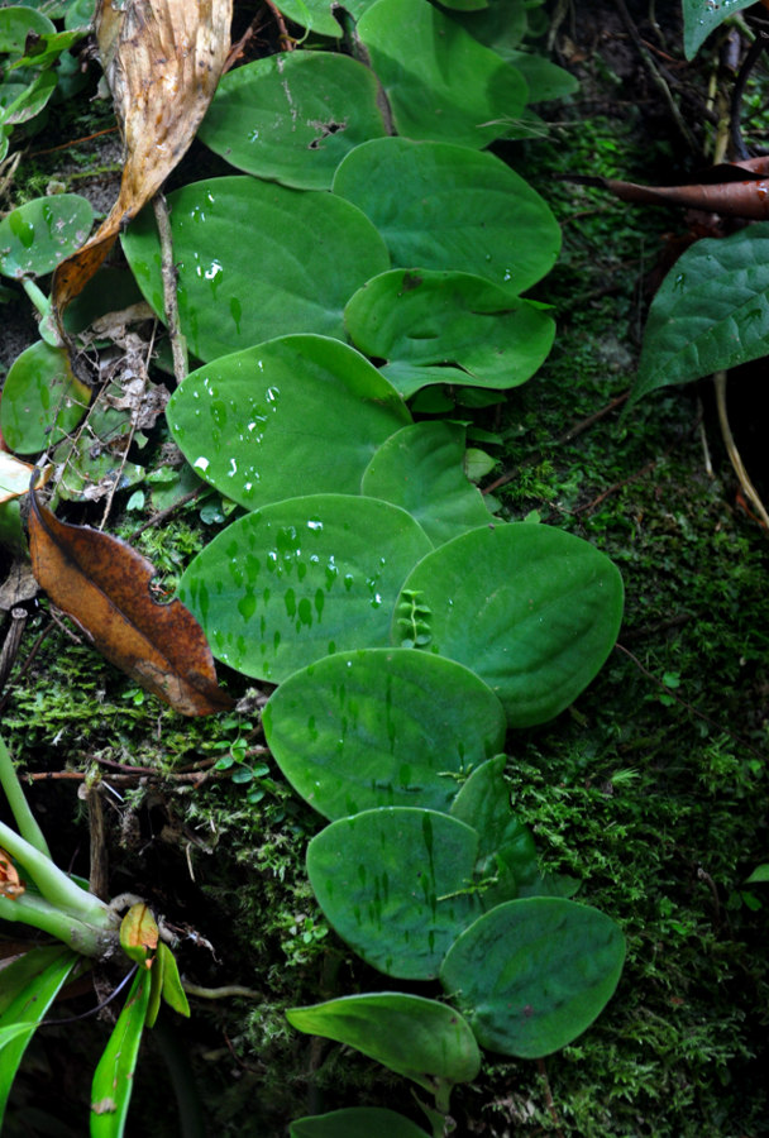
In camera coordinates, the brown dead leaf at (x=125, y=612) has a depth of 0.356 m.
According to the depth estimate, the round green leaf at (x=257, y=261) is 0.402 m from the camera.
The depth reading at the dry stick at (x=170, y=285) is 0.396 m.
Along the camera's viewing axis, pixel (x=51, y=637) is 0.378 m out.
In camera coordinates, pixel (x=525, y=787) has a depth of 0.342 m.
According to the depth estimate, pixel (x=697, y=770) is 0.359 m from the camera.
